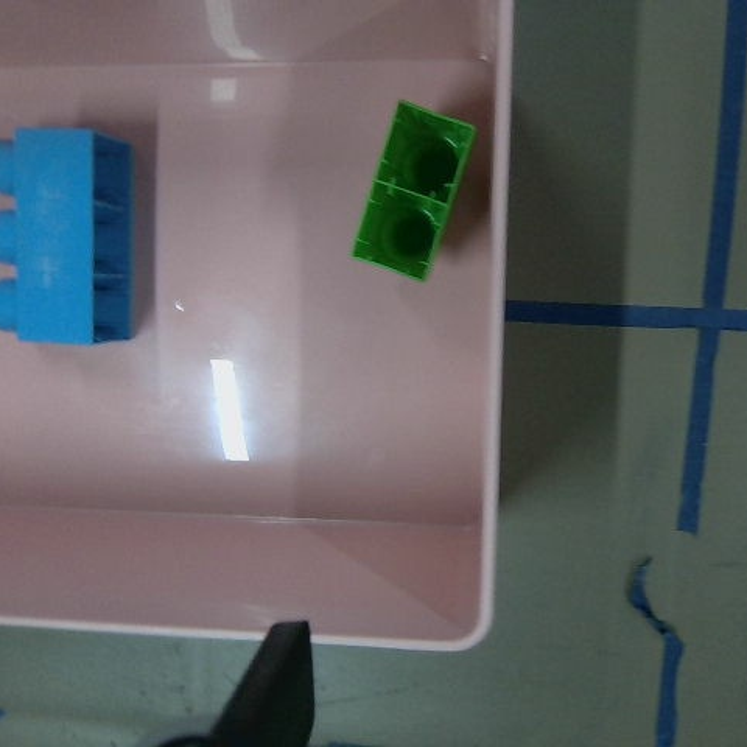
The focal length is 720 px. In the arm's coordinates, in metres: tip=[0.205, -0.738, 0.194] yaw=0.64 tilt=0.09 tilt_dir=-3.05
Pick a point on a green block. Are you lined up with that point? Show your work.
Green block: pixel (428, 147)
Spot straight below the gripper: (532, 466)
Gap right in the image ~ -0.042 m
Gap up in the image ~ 0.146 m
Image right, in the arm's axes = (cos(yaw), sin(yaw)) = (cos(0.64), sin(0.64)) = (0.802, 0.597)
Image up, in the arm's axes = (-sin(yaw), cos(yaw)) = (-0.597, 0.802)
Move = gap right * image right + gap up * image up = -0.042 * (0.802, 0.597) + 0.146 * (-0.597, 0.802) = (-0.121, 0.092) m
Goal = tip + move = (0.205, -0.738) + (-0.121, 0.092) = (0.084, -0.646) m
Length of the move = sqrt((-0.121)**2 + 0.092**2) = 0.152 m
Lined up (within 0.02 m)? 0.152 >= 0.02, so no
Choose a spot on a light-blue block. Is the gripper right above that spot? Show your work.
Light-blue block: pixel (64, 237)
Spot straight below the gripper: (532, 466)
Gap right in the image ~ -0.204 m
Gap up in the image ~ 0.112 m
Image right, in the arm's axes = (cos(yaw), sin(yaw)) = (cos(0.64), sin(0.64)) = (0.802, 0.597)
Image up, in the arm's axes = (-sin(yaw), cos(yaw)) = (-0.597, 0.802)
Move = gap right * image right + gap up * image up = -0.204 * (0.802, 0.597) + 0.112 * (-0.597, 0.802) = (-0.230, -0.032) m
Goal = tip + move = (0.205, -0.738) + (-0.230, -0.032) = (-0.025, -0.770) m
Length of the move = sqrt((-0.230)**2 + (-0.032)**2) = 0.232 m
Lined up (within 0.02 m)? 0.232 >= 0.02, so no
